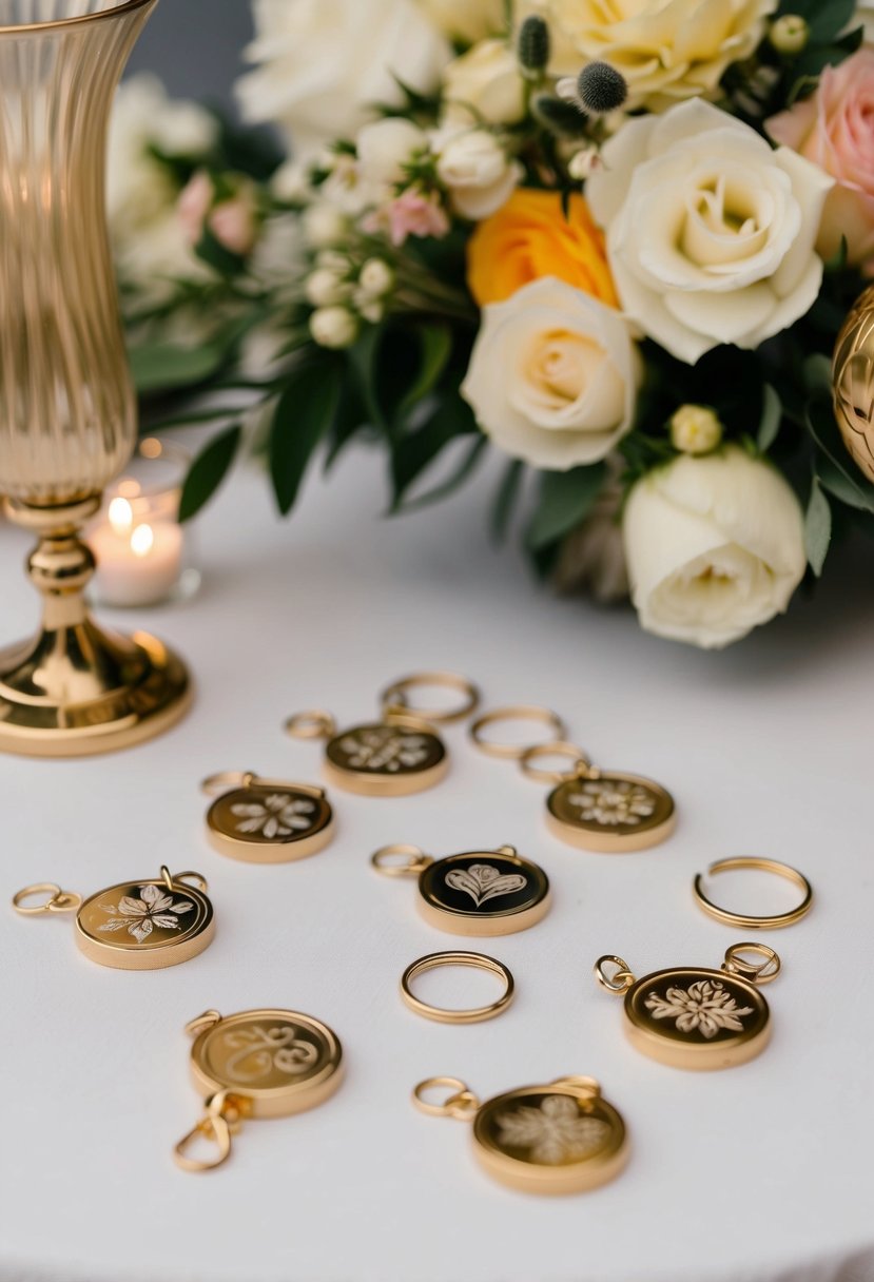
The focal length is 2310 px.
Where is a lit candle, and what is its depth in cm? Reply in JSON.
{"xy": [135, 558], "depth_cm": 64.8}
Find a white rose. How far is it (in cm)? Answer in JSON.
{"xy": [709, 229], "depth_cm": 55.3}
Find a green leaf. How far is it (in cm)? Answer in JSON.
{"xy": [302, 426], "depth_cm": 62.3}
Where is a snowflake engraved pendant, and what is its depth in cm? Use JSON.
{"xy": [540, 1133], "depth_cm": 45.2}
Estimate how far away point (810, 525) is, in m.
0.56
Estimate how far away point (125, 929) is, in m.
0.51
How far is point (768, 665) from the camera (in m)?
0.61
